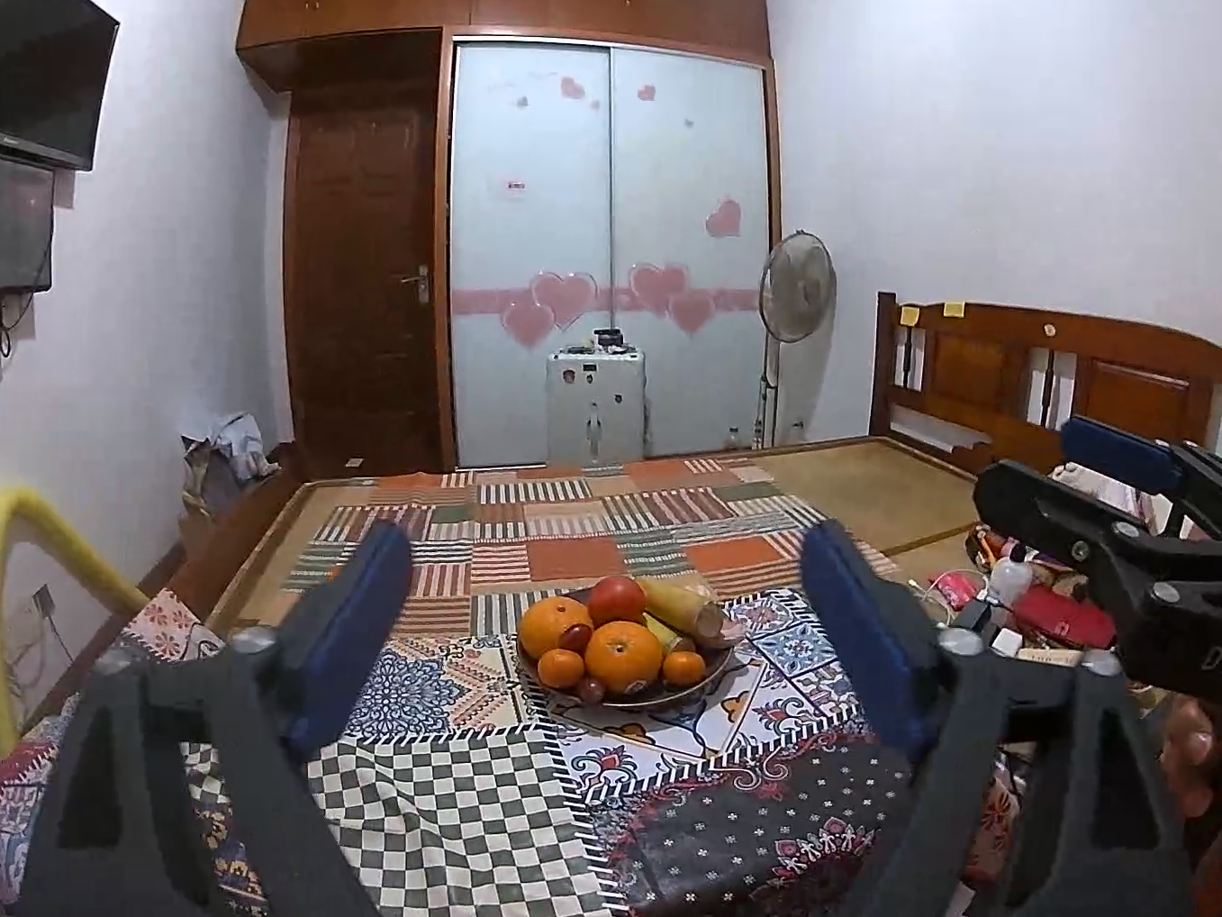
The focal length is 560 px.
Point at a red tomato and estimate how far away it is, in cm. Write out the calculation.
Pixel: (615, 596)
Endpoints: (584, 604), (645, 596)
Apparent span = sqrt((645 - 584)**2 + (604 - 596)**2) = 62 px
Real span ~ 5.3 cm
Distance from the camera = focal length * real span / apparent span = 560 * 5.3 / 62 = 47.9 cm
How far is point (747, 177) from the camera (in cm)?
243.9
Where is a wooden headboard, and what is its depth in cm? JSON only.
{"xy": [1058, 374], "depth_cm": 110.5}
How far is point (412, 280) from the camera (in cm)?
273.5
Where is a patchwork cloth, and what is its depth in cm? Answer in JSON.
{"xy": [443, 805], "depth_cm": 28.0}
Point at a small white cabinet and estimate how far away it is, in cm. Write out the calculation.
Pixel: (598, 404)
Endpoints: (547, 408), (645, 408)
Apparent span = 645 - 547 = 98 px
Real span ~ 36.0 cm
Distance from the camera = focal length * real span / apparent span = 560 * 36.0 / 98 = 205.7 cm
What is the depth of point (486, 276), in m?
2.266
